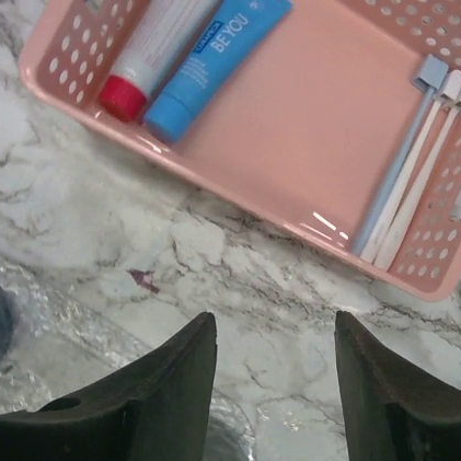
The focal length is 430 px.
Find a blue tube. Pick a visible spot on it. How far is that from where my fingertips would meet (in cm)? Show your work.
Where the fingertips would meet: pixel (276, 322), depth ≈ 14.9 cm
Blue tube: pixel (240, 24), depth ≈ 31.8 cm
Ahead = object depth - fingertip depth = 31.8 - 14.9 = 16.9 cm
Right of the fingertips ≈ -3.4 cm
Down from the fingertips ≈ -20.0 cm
Straight-line distance = √(ahead² + right² + down²) = √(16.9² + (-3.4)² + (-20.0)²) = 26.4 cm
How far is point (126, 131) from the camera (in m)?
0.318
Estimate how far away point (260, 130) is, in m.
0.341
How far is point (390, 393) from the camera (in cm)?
7.7
